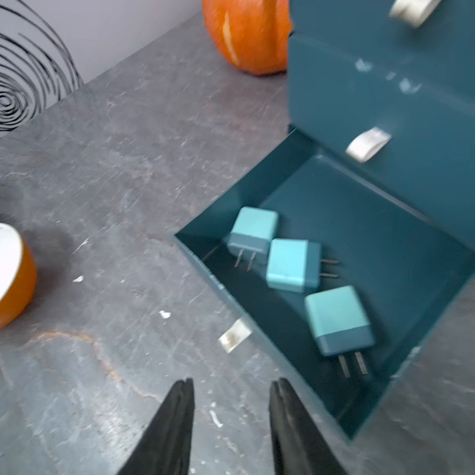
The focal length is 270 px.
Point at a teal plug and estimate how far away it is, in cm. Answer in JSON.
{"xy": [339, 323], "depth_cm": 20.7}
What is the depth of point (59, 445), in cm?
22.8
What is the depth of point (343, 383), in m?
0.212
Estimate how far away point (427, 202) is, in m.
0.181
